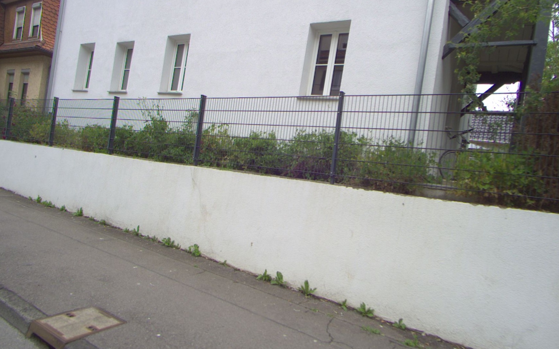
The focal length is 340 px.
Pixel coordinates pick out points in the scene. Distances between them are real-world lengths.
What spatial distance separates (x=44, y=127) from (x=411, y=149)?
29.0 ft

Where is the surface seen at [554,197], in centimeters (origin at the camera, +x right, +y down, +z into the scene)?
(266, 21, 319)

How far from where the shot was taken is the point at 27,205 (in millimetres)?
7677

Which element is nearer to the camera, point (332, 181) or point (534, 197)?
point (534, 197)

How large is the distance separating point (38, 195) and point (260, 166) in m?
6.29

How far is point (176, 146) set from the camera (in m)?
7.02

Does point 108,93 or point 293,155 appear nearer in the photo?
point 293,155

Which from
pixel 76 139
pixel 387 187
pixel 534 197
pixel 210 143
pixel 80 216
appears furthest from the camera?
pixel 76 139

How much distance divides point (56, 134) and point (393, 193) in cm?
991

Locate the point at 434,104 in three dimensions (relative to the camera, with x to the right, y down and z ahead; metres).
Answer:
(2.30, -0.99, 4.94)

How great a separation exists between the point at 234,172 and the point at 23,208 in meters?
4.97

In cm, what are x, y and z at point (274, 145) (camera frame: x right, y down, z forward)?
(-9, -49, 591)

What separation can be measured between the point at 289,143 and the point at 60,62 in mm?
8956

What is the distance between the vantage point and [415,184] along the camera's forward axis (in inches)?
163

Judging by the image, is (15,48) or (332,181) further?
(15,48)

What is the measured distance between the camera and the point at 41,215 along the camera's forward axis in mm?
6742

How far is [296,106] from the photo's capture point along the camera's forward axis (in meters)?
6.12

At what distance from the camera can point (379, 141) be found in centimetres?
521

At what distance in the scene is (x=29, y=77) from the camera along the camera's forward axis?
15.1m

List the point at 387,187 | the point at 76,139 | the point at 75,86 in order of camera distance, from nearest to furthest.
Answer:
the point at 387,187, the point at 76,139, the point at 75,86

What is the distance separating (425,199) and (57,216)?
22.5 feet

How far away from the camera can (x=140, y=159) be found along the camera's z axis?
21.8 feet

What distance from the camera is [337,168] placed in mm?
4422
